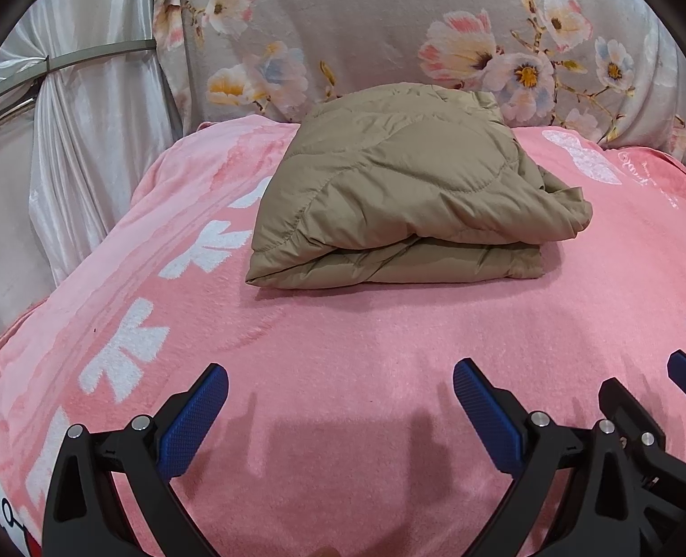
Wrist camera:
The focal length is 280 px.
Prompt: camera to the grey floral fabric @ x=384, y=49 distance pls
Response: 0.441m.

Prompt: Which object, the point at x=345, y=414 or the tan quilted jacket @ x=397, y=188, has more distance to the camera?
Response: The tan quilted jacket @ x=397, y=188.

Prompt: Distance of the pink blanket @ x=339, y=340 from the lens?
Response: 0.171m.

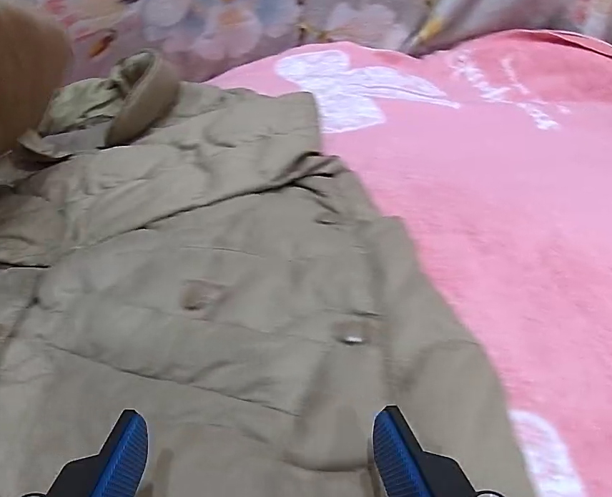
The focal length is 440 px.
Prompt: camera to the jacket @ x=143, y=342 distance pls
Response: 0.173m.

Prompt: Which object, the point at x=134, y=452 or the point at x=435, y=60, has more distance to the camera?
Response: The point at x=435, y=60.

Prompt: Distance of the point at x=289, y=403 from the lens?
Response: 0.148m.

